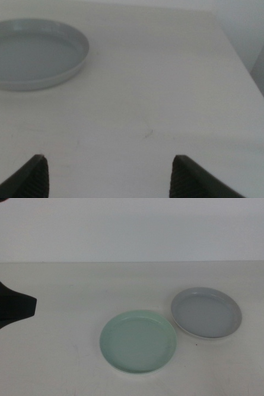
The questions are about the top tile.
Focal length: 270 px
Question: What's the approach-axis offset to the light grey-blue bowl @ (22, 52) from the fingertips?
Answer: 31.2 cm in the pointing direction.

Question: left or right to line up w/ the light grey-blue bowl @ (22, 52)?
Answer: Left for the light grey-blue bowl @ (22, 52).

